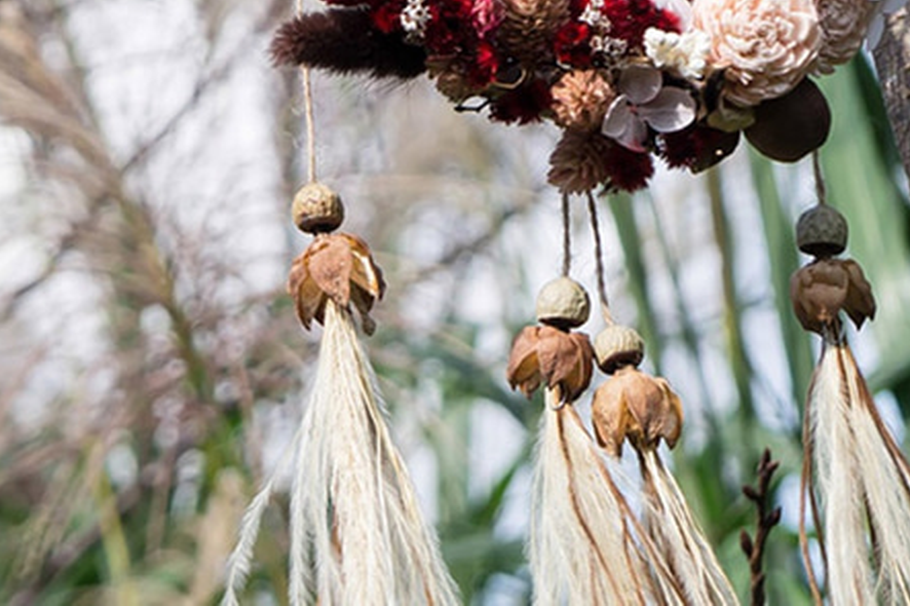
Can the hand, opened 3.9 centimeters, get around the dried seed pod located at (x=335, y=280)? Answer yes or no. Yes.
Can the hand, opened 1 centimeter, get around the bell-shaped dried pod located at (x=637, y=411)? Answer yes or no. No.
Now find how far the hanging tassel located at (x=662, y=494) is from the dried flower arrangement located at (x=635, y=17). 14.9 centimeters.
